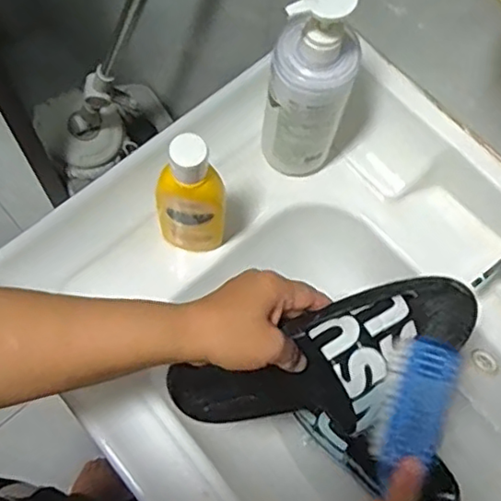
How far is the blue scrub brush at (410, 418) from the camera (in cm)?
44.2
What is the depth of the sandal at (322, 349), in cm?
48.6
